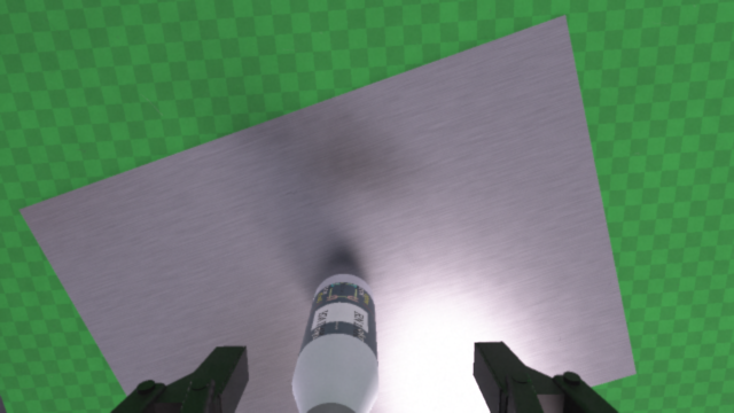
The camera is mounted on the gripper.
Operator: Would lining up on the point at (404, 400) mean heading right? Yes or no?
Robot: yes
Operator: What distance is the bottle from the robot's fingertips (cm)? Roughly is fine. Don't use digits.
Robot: seven centimetres
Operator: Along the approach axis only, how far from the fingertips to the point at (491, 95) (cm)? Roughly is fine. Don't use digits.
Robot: fifteen centimetres
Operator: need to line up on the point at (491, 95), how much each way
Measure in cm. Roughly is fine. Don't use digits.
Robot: right by nine centimetres, then up by ten centimetres
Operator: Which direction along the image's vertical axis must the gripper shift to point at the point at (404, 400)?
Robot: down
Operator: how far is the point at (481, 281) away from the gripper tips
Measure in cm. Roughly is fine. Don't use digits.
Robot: nineteen centimetres
